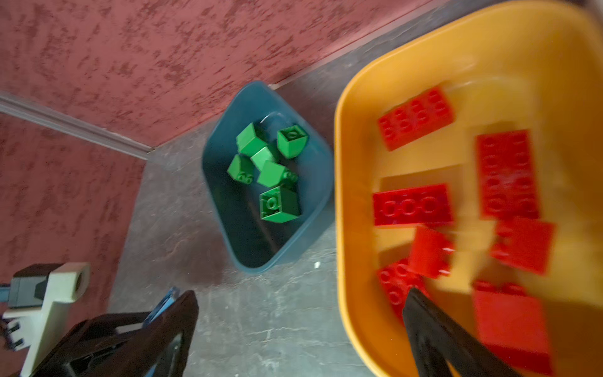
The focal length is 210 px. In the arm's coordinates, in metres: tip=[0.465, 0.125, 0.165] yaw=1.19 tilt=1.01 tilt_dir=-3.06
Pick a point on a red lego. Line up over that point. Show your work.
Red lego: at (407, 207)
Spot straight below the gripper: (381, 289)
Error right in the picture: about 0.036 m
Error up in the picture: about 0.064 m
Picture right, in the arm's axes = (cos(yaw), sin(yaw)) = (cos(1.19), sin(1.19)) = (0.372, 0.928)
Picture up, in the arm's axes = (-sin(yaw), cos(yaw)) = (-0.928, 0.372)
Move = error right * picture right + error up * picture up = 0.036 * (0.372, 0.928) + 0.064 * (-0.928, 0.372) = (-0.046, 0.057) m
Target = tip + move = (0.465, 0.125) + (-0.046, 0.057) = (0.419, 0.182) m
Distance to move = sqrt((-0.046)^2 + 0.057^2) = 0.073 m
Lined up before moving (within 0.02 m)? 0.073 >= 0.02, so no
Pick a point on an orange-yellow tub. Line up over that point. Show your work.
Orange-yellow tub: at (516, 60)
Spot straight below the gripper: (381, 289)
Error right in the picture: about 0.138 m
Error up in the picture: about 0.160 m
Picture right, in the arm's axes = (cos(yaw), sin(yaw)) = (cos(1.19), sin(1.19)) = (0.372, 0.928)
Picture up, in the arm's axes = (-sin(yaw), cos(yaw)) = (-0.928, 0.372)
Move = error right * picture right + error up * picture up = 0.138 * (0.372, 0.928) + 0.160 * (-0.928, 0.372) = (-0.097, 0.188) m
Target = tip + move = (0.465, 0.125) + (-0.097, 0.188) = (0.368, 0.313) m
Distance to move = sqrt((-0.097)^2 + 0.188^2) = 0.212 m
Lined up before moving (within 0.02 m)? 0.212 >= 0.02, so no
